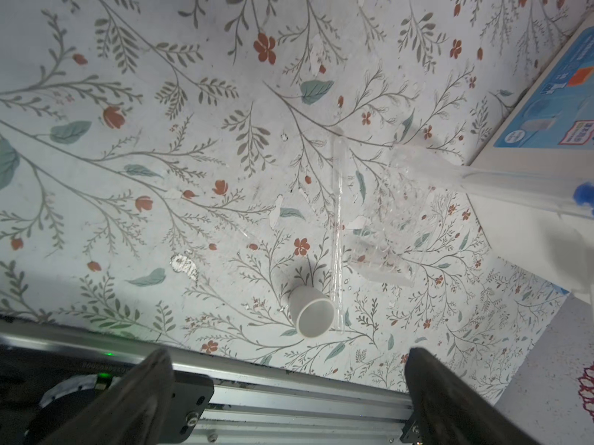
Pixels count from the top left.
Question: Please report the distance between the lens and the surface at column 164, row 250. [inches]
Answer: about 7.9in

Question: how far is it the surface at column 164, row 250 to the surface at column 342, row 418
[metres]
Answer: about 0.364m

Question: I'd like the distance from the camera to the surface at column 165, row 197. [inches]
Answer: about 7.4in

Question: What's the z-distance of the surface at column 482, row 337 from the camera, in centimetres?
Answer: about 50.1cm

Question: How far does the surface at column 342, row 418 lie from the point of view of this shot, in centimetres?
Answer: about 38.5cm

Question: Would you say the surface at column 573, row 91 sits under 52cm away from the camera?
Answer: yep

